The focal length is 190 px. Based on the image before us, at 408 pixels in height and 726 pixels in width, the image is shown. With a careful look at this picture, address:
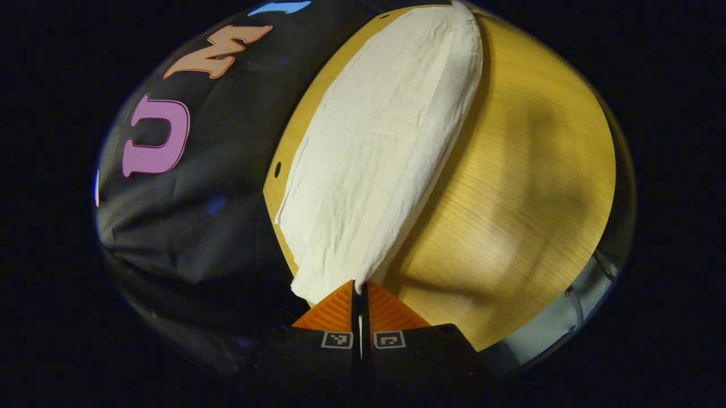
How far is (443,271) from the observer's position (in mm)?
128

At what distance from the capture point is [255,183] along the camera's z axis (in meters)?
0.534

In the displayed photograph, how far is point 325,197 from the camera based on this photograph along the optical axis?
250 millimetres

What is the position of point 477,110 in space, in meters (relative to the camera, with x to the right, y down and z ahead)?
(0.104, -0.101, 0.117)

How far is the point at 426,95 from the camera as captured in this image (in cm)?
15.0

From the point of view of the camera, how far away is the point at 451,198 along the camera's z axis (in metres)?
0.133

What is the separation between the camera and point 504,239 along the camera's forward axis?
3.88 inches

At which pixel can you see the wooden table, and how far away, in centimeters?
(510, 187), 9.9 centimeters

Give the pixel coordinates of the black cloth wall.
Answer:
(199, 198)

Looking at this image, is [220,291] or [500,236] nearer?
[500,236]

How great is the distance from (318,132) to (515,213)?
1.044 ft

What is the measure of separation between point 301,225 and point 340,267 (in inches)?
4.98

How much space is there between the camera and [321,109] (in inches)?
12.04

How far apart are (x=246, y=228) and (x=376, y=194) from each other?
553 millimetres

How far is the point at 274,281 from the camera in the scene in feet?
2.039

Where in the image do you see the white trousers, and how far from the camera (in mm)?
(380, 153), 189 mm

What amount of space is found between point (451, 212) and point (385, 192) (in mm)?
70

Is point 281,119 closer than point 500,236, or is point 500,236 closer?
point 500,236

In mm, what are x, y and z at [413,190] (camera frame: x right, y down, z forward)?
(39, -16, 134)

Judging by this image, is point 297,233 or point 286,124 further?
point 286,124
